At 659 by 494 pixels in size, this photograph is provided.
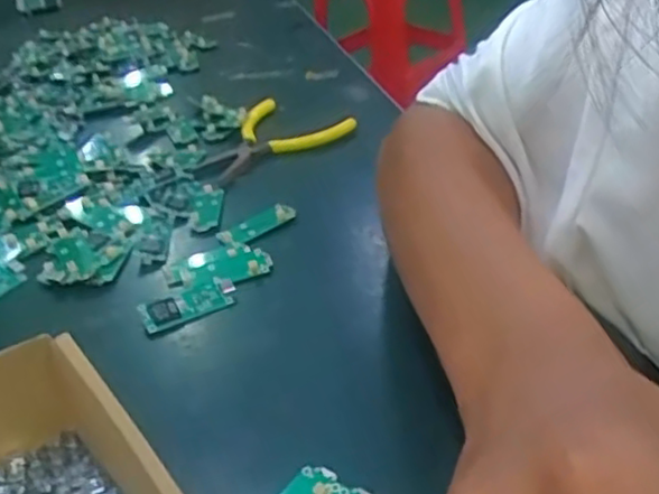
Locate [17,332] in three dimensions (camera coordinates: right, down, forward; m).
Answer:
(-0.168, 0.046, 0.410)

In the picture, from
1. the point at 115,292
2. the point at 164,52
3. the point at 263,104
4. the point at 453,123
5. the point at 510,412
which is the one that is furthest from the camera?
the point at 164,52

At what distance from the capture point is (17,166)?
547mm

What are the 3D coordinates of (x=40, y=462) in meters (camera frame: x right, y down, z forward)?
(-0.122, 0.091, 0.322)

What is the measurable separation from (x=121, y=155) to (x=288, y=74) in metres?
0.185

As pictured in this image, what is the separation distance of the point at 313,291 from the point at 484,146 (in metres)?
0.131

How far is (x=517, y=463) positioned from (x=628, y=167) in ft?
0.528

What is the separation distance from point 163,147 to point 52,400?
0.284 meters

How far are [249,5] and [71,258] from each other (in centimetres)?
51.9

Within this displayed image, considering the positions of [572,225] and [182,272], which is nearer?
[572,225]

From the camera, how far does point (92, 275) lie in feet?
1.433

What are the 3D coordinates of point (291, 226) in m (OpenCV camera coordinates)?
(-0.023, -0.012, 0.469)

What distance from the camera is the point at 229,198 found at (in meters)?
0.507

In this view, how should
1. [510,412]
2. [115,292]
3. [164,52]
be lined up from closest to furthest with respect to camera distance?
[510,412] < [115,292] < [164,52]

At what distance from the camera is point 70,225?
473 millimetres

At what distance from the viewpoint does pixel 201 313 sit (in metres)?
0.409

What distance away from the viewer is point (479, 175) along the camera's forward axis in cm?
34.1

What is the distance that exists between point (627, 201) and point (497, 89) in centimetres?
8.3

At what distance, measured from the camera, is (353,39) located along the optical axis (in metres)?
2.350

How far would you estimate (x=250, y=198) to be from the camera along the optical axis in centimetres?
50.0

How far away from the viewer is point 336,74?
2.230 feet

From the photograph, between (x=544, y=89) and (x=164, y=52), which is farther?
(x=164, y=52)

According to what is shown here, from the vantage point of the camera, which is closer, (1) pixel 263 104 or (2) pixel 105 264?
(2) pixel 105 264
